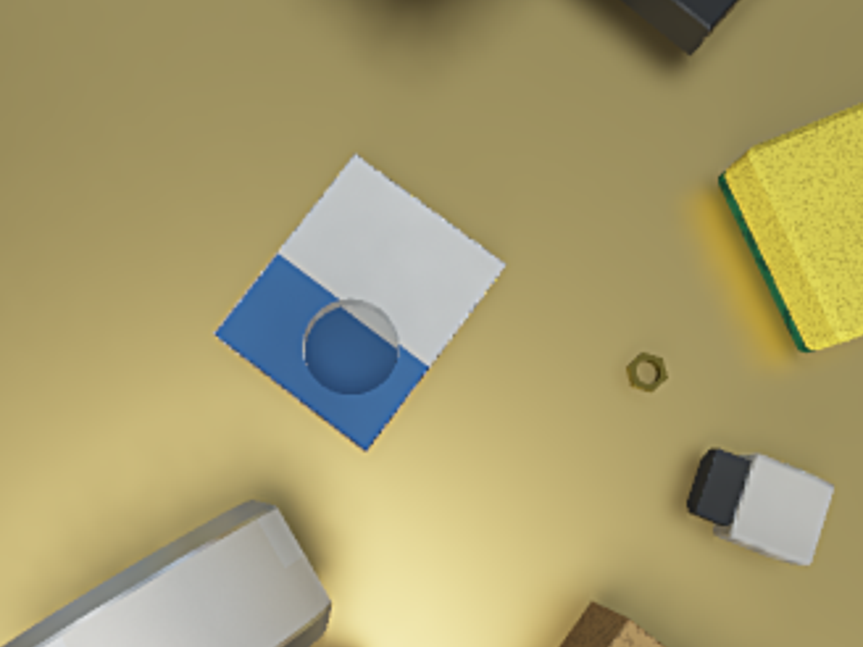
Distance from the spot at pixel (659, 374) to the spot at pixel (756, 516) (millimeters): 45 millimetres
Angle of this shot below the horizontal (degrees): 81 deg
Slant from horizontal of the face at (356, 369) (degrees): 0 deg
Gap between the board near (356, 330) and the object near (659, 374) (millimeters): 44 millimetres
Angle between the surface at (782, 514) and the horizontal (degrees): 0 deg
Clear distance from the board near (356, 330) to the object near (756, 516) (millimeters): 74 millimetres
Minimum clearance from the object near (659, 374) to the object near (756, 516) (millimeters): 21 millimetres
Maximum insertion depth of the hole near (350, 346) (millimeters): 12 millimetres
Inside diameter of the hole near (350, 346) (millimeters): 26 millimetres
